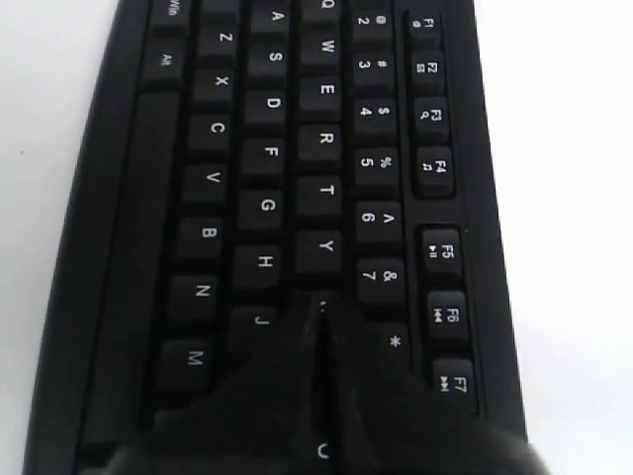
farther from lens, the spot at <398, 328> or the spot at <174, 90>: the spot at <174, 90>
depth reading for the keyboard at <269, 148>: 16.6 centimetres
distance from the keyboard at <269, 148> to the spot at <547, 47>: 12.0 centimetres
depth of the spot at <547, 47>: 19.6 centimetres
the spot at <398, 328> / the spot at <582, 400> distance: 6.5 centimetres
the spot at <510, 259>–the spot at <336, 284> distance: 6.4 centimetres
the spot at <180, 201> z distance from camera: 16.4 centimetres
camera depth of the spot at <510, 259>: 16.8 centimetres
